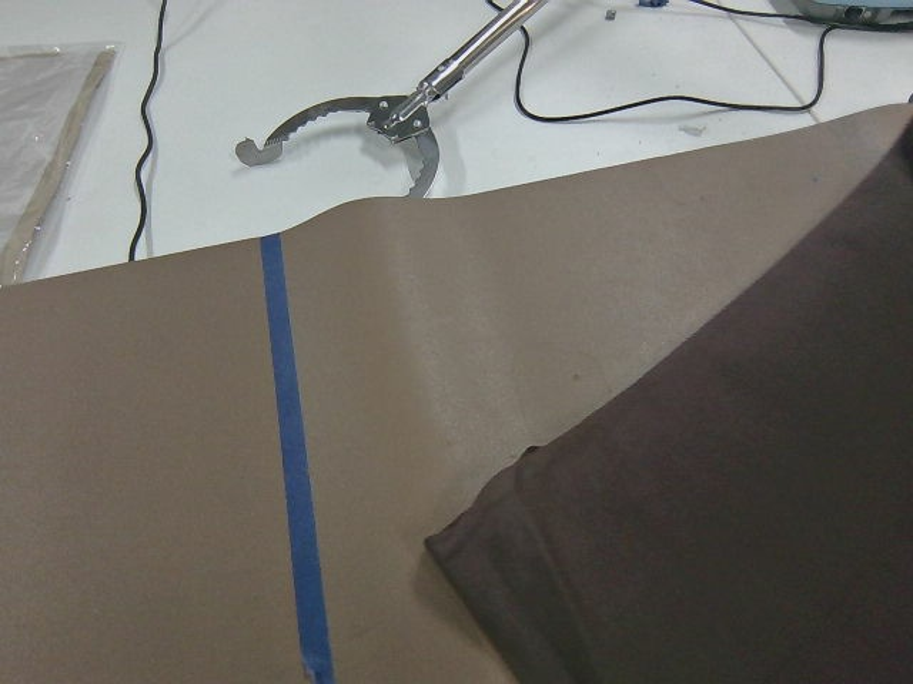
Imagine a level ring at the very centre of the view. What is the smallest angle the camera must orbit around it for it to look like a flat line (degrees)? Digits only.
57
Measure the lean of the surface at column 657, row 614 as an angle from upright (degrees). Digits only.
89
